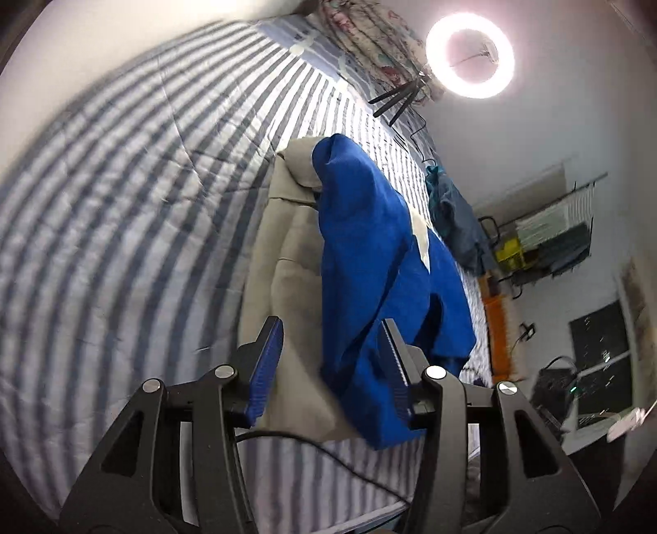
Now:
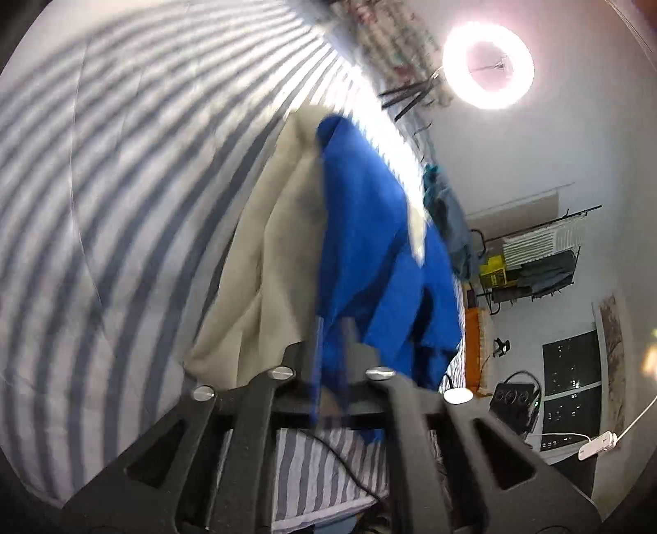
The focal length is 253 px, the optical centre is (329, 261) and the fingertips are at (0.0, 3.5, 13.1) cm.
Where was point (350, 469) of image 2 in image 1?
[365, 477]
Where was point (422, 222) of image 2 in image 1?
[425, 230]
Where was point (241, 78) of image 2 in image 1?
[225, 125]
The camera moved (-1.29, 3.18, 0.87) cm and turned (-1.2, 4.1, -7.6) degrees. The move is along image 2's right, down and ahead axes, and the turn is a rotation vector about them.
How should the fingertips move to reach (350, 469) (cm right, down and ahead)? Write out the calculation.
In image 1: (365, 477)
Lens distortion: too large to triangulate
Depth ≈ 20.1 cm
Right of the camera ≈ 2.2 cm
Down from the camera ≈ 22.2 cm
From the fingertips = (right, down, depth) - fingertips = (2.2, 22.2, 20.1) - (0.0, 3.5, 13.1) = (2.2, 18.7, 7.0) cm
Between the fingers? no
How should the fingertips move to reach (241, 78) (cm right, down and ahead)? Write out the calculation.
In image 1: (225, 125)
Lens distortion: too large to triangulate
Depth ≈ 20.3 cm
Right of the camera ≈ -9.3 cm
Down from the camera ≈ -19.3 cm
From the fingertips = (right, down, depth) - fingertips = (-9.3, -19.3, 20.3) - (0.0, 3.5, 13.1) = (-9.3, -22.8, 7.2) cm
Between the fingers? no
